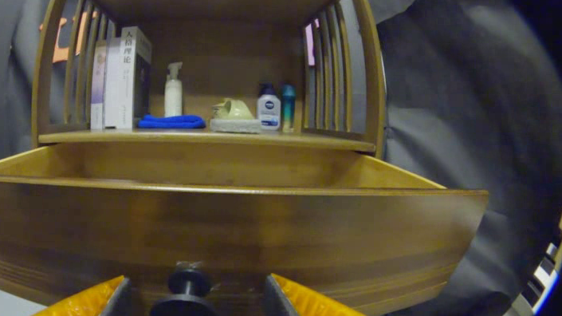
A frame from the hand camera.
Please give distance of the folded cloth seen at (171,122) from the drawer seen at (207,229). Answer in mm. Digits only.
447
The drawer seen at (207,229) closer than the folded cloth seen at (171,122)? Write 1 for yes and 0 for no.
1
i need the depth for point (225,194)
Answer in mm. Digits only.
124
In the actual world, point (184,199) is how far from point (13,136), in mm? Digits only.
1233
